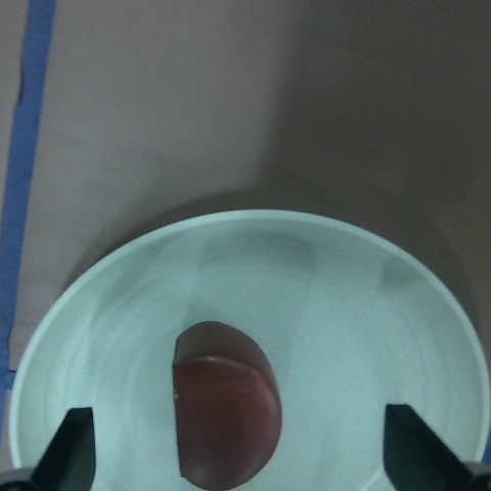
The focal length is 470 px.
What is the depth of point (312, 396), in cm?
21.7
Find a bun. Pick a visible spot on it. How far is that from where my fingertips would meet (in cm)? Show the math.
Where the fingertips would meet: at (235, 417), depth ~ 16.0 cm
Bun: at (226, 404), depth ~ 17.6 cm
Forward = object depth - fingertip depth = 17.6 - 16.0 = 1.6 cm
Right of the fingertips ~ -0.2 cm
Down from the fingertips ~ 0.1 cm
Total distance = sqrt(forward**2 + right**2 + down**2) = sqrt(1.6**2 + (-0.2)**2 + 0.1**2) = 1.6 cm
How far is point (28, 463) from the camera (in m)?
0.20
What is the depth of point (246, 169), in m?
0.19
